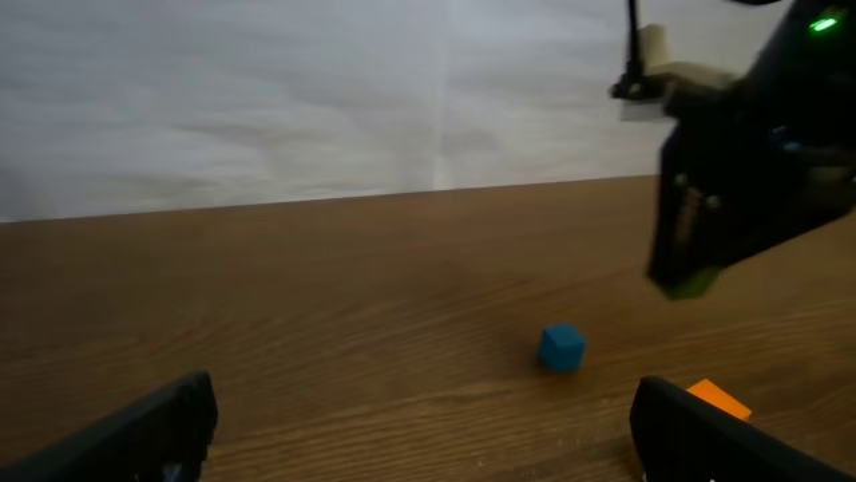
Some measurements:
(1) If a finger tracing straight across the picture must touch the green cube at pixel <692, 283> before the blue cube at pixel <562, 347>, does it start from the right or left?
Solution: right
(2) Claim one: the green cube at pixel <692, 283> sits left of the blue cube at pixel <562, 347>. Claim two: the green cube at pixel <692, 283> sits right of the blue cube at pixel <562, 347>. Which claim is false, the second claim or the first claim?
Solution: the first claim
